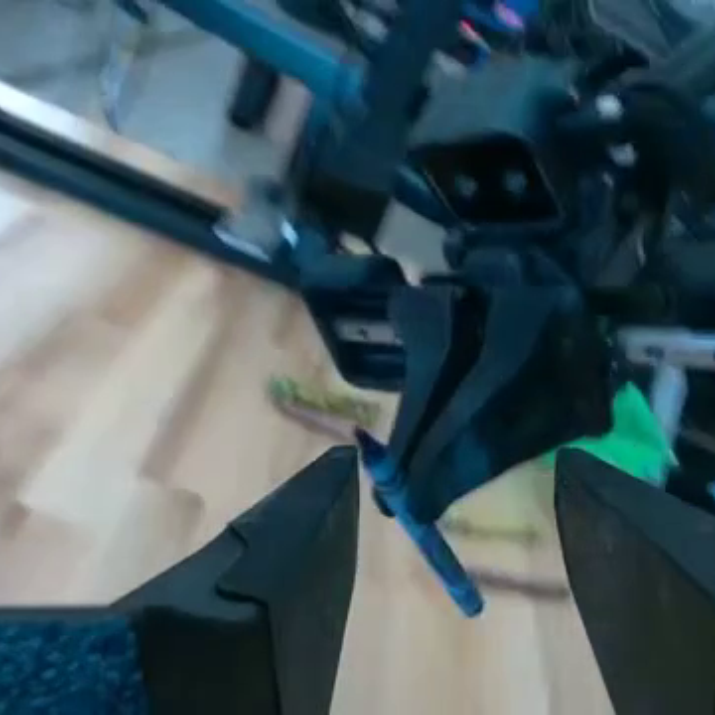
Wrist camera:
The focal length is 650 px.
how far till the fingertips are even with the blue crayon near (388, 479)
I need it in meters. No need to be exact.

The blue crayon near (388, 479) lies ahead of the gripper tips, along the gripper axis, by 0.06m.

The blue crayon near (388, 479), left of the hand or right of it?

In the photo, the blue crayon near (388, 479) is found to the left of the gripper.

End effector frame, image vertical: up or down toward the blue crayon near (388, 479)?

To line up on the blue crayon near (388, 479), the camera view shows the gripper should go down.

